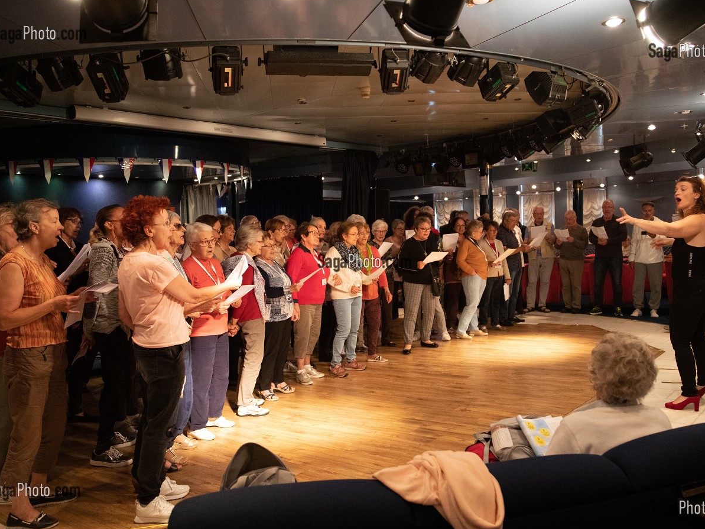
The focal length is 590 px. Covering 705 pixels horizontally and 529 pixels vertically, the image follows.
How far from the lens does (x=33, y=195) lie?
10.3 metres

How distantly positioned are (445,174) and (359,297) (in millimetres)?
6140

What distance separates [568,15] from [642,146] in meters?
6.50

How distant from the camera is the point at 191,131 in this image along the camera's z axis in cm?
897

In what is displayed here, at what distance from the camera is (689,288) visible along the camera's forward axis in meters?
4.25

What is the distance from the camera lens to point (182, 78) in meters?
6.43

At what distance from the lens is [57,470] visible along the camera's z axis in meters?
3.67

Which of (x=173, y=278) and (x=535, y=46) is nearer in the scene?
(x=173, y=278)

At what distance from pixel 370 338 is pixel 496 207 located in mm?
13879

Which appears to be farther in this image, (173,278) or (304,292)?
(304,292)

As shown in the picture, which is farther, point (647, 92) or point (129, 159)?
point (129, 159)

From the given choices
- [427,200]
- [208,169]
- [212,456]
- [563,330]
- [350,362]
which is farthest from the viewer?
[427,200]

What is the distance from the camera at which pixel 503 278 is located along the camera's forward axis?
8.29 metres

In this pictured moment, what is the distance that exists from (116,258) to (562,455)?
3.04 m

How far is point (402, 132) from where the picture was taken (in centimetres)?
1048

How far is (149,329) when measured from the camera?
113 inches

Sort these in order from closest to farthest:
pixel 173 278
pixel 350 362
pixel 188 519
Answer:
1. pixel 188 519
2. pixel 173 278
3. pixel 350 362

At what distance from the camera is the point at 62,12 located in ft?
13.9

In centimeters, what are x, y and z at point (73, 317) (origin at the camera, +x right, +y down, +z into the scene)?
(-155, 29, 333)

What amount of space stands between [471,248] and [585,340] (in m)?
1.80

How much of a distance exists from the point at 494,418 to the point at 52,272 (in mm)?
3129

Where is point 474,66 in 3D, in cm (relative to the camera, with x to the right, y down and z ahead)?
(111, -180, 536)

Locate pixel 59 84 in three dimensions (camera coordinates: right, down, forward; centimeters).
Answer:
(-251, -155, 514)
